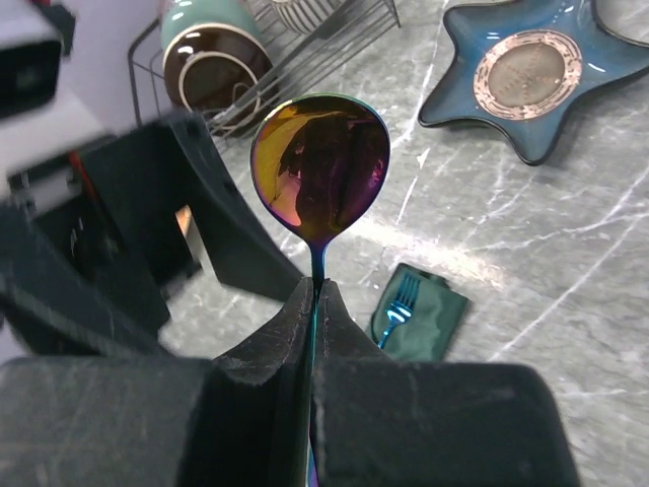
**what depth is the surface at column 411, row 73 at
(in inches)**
It's about 20.0 inches away.

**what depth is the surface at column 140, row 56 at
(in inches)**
It's about 27.5 inches away.

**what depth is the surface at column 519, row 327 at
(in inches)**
It's about 15.0 inches away.

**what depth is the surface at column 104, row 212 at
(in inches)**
It's about 7.0 inches away.

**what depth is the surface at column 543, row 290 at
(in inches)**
It's about 14.9 inches away.

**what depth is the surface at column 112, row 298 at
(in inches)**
It's about 7.2 inches away.

